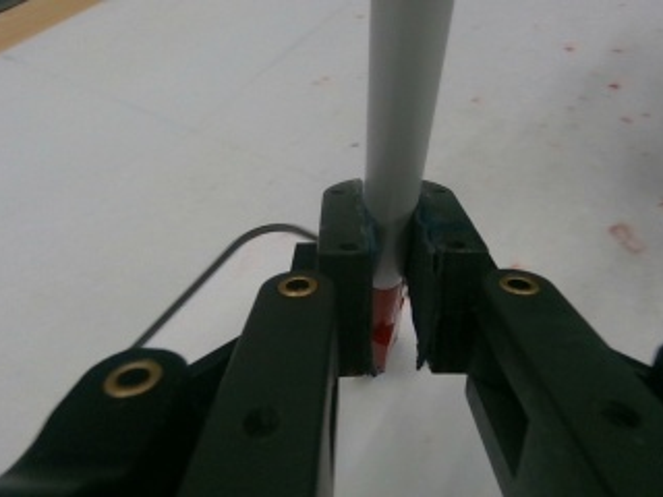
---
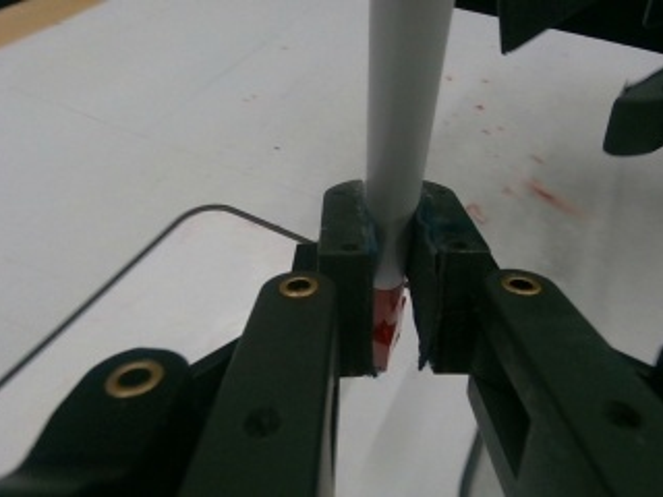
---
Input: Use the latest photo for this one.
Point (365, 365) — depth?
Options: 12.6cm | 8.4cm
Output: 8.4cm
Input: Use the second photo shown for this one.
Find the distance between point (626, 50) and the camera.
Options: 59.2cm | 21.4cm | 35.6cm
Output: 35.6cm
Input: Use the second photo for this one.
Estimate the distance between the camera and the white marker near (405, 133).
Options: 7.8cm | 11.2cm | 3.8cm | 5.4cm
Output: 7.8cm
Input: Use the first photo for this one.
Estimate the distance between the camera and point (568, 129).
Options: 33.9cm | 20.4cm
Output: 20.4cm
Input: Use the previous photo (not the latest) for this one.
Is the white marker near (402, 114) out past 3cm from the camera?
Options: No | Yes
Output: Yes
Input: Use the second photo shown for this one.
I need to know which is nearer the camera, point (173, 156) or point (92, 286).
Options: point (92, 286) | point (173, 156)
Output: point (92, 286)
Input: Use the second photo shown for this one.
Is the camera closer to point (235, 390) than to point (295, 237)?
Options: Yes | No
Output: Yes
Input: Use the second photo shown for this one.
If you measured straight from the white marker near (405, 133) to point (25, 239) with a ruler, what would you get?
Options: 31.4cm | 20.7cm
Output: 20.7cm
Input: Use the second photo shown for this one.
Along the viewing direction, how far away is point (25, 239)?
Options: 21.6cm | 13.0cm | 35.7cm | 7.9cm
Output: 21.6cm
